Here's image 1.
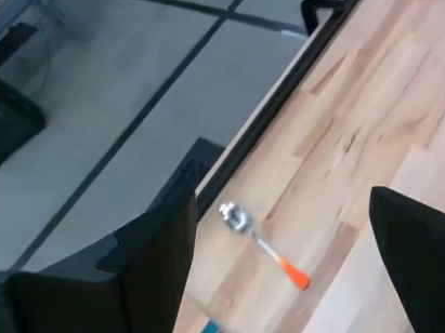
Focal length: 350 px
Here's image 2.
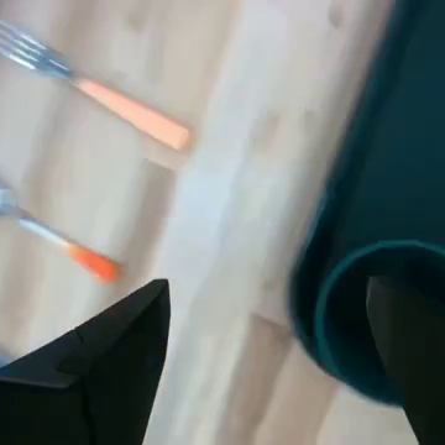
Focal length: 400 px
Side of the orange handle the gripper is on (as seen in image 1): left
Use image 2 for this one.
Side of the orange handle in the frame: left.
